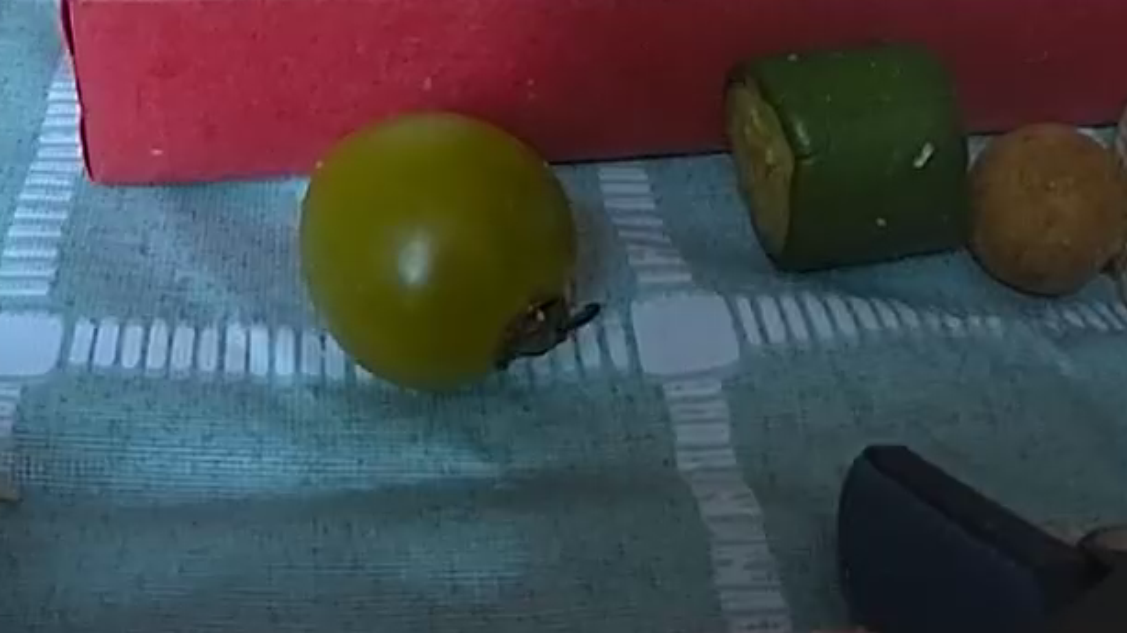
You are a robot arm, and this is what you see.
Planning a pinch grasp: is the green tomato located at (432, 233) narrower than the 80 mm finger gap? Answer yes or no.
Answer: Yes.
Estimate depth: the red box. In millimeters, please.
Answer: 196 mm.
How far is it from the red box located at (219, 77) over to the green tomato located at (432, 233) (millimeters)?
Answer: 51 mm.
